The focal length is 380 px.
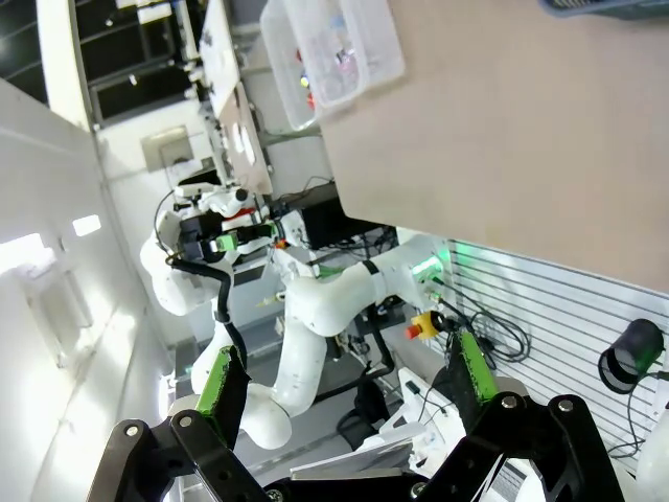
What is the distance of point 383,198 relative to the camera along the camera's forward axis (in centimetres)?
85.5

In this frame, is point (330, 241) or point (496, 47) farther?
point (330, 241)

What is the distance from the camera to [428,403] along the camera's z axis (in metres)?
1.075

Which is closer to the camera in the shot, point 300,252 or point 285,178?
point 300,252

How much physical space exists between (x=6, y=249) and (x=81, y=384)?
1.431 m

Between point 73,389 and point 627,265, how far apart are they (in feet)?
12.583

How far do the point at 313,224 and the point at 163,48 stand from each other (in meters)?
4.580

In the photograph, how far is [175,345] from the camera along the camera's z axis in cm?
588.8

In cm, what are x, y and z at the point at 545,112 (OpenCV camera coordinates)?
(25.4, -17.8, 38.7)

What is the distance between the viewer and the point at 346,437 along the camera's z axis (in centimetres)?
329.9

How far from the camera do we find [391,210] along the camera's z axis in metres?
0.842

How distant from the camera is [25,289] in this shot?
8.448ft

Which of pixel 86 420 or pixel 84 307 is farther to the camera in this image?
pixel 84 307

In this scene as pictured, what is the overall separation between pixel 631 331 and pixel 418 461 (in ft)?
3.346

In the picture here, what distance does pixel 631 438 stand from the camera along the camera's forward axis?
0.511m

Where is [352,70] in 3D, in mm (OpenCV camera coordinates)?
(39, -411, 759)

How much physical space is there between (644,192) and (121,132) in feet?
19.659

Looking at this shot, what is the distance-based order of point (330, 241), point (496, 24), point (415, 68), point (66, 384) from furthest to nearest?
point (66, 384)
point (330, 241)
point (415, 68)
point (496, 24)

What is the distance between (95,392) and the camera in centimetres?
309.3

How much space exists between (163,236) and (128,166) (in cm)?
531.1

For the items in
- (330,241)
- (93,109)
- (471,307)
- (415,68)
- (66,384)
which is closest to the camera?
(415,68)

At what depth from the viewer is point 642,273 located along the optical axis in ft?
1.096

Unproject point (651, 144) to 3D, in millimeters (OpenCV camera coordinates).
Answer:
(318, -115, 272)
